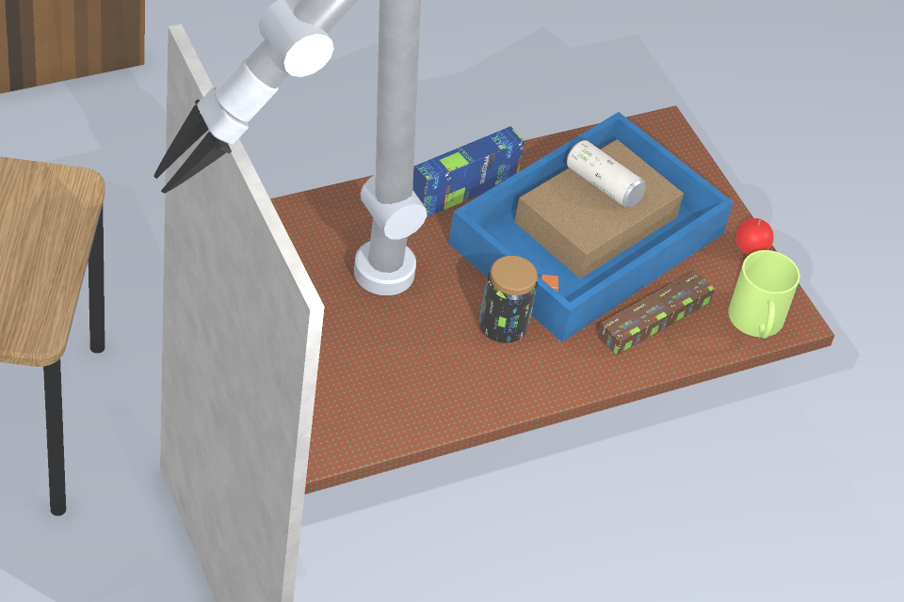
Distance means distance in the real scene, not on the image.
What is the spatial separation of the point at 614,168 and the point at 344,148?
1.176 metres

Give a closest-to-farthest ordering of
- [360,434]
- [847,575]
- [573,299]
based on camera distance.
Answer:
[360,434], [573,299], [847,575]

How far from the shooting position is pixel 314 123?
4.472 meters

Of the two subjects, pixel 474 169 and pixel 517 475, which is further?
pixel 517 475

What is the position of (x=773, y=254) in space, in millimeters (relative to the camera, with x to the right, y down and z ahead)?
(503, -73, 3298)

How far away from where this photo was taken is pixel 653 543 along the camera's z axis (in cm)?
385.5

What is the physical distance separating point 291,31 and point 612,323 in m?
0.775

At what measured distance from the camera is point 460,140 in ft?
14.727

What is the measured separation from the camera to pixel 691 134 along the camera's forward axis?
360.4 centimetres

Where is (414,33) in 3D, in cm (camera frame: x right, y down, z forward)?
(-5.1, -36.8, 289.1)

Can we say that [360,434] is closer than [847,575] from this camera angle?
Yes

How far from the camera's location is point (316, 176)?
14.339 feet

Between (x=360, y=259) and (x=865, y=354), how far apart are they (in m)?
1.364

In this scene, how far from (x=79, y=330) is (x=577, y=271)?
1.145 m

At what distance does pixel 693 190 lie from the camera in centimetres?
344.2

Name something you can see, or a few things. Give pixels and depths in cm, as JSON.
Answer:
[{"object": "box", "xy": [655, 312], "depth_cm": 327.6}]

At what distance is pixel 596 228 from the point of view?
334.5cm

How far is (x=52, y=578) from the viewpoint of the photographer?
3.659 meters
